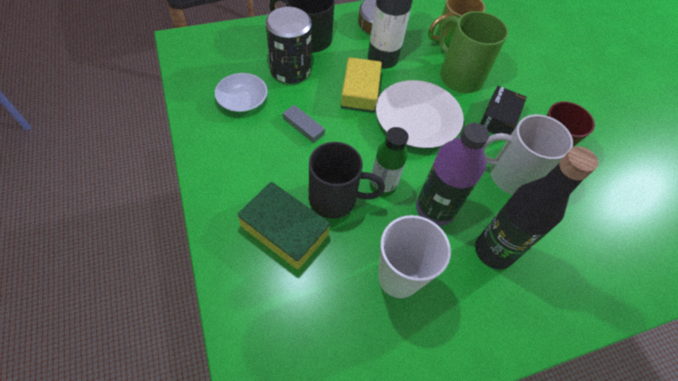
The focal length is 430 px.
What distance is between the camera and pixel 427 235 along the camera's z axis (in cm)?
53.7

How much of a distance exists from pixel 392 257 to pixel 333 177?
15.7 cm

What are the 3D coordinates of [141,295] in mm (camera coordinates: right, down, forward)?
(-690, 368, 1489)

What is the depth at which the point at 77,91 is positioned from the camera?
194.5 cm

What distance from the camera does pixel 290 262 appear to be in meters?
0.582

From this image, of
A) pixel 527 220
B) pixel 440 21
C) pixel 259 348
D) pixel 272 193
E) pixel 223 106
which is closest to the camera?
pixel 527 220

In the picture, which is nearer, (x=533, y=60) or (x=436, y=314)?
(x=436, y=314)

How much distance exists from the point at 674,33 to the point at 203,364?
154.6cm

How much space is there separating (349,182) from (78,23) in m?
2.266

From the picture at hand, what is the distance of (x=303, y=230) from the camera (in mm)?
579

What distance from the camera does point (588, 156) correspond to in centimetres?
42.8

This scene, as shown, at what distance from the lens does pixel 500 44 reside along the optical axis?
698mm

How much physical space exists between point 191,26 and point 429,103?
0.481m

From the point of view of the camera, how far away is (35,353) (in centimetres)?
137.2

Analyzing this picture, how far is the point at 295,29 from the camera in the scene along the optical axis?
0.679m

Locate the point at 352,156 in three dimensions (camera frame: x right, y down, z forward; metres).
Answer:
(0.019, -0.047, 0.599)

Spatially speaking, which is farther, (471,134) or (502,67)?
(502,67)
